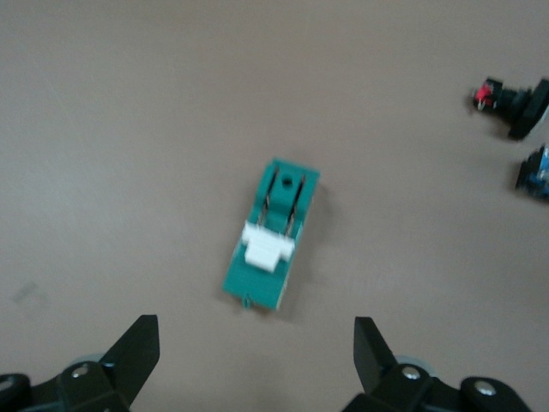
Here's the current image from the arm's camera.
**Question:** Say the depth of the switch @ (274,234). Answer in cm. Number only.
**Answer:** 24.4

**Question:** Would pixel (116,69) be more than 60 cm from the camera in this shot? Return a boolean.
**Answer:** false

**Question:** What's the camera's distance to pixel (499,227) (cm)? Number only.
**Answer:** 29.5

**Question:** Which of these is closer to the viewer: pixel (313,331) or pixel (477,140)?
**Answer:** pixel (313,331)

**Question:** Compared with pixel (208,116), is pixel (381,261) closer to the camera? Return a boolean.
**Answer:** true

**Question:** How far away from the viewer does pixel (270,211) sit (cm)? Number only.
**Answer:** 25.9

